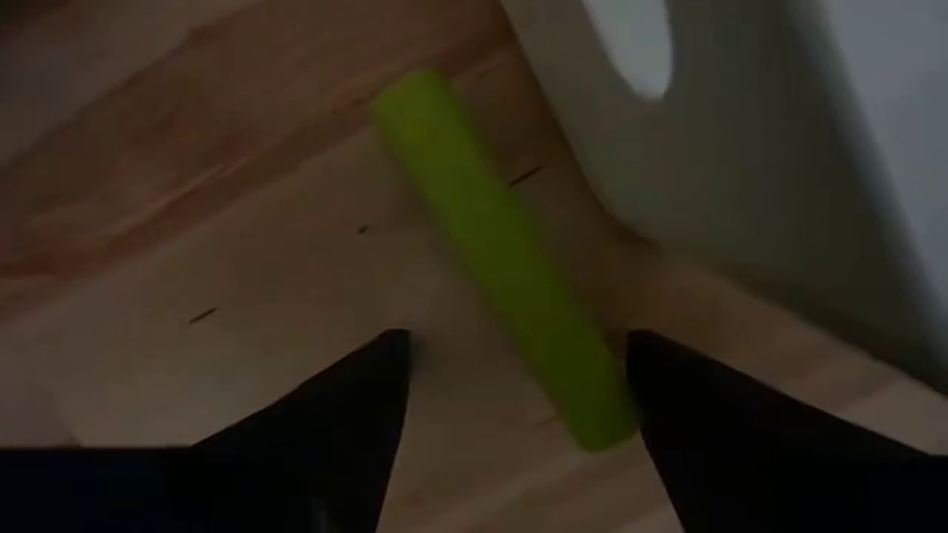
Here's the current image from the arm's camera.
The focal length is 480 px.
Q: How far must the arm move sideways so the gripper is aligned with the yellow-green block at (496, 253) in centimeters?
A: left 0.6 cm
